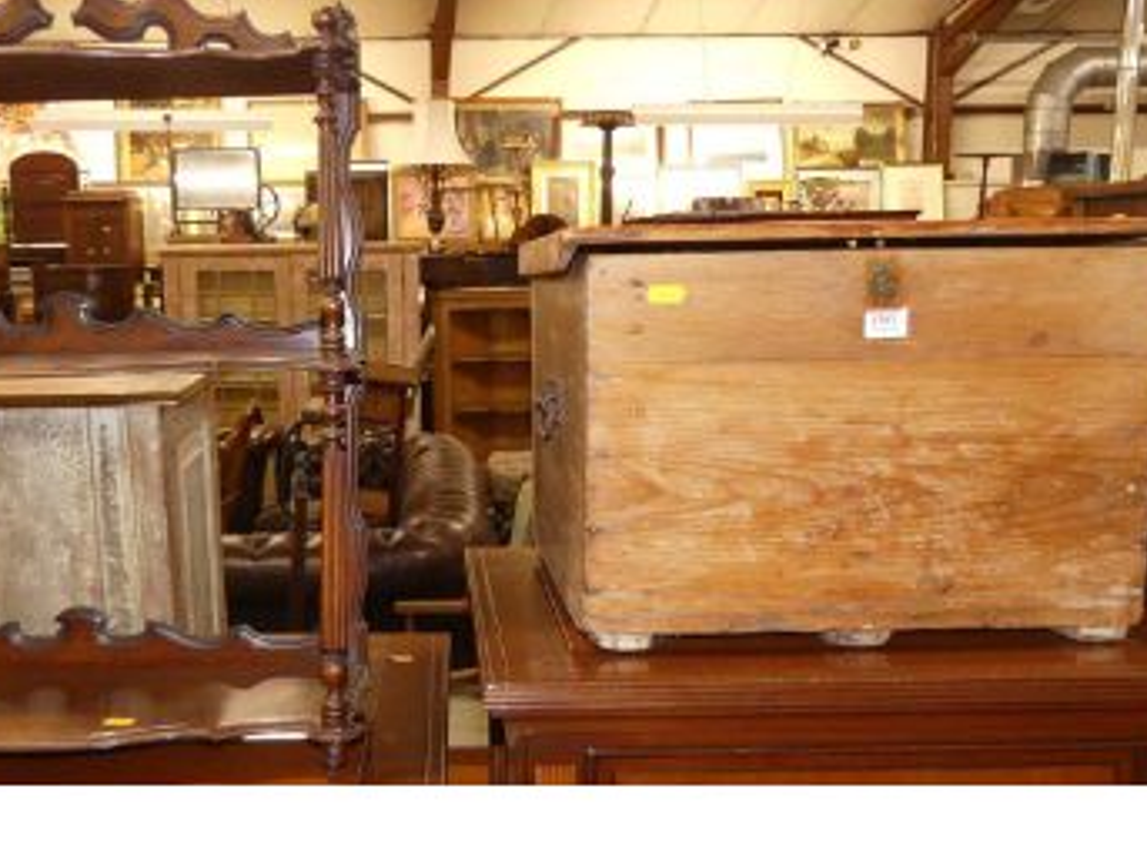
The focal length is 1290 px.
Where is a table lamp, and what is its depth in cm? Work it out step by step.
Pixel: (436, 158)
Opposite edges: (433, 249), (439, 98)
Size in the image = sqrt((439 - 433)^2 + (249 - 98)^2) = 151 px
Physical size ≈ 56.3 cm
Distance = focal length * physical size / size in the image = 1290 * 56.3 / 151 = 481.0 cm
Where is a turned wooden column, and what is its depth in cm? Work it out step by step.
Pixel: (339, 382)
Opposite edges: (339, 8), (339, 763)
Size in the image = 763 - 8 = 755 px
Physical size ≈ 71.8 cm
Distance = focal length * physical size / size in the image = 1290 * 71.8 / 755 = 122.7 cm
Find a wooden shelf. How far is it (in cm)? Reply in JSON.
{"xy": [45, 706], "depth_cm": 130.9}
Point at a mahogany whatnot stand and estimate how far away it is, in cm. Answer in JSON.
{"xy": [48, 345], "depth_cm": 137.2}
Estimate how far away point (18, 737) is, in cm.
124.0
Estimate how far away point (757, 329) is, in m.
1.24
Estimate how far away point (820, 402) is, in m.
1.24
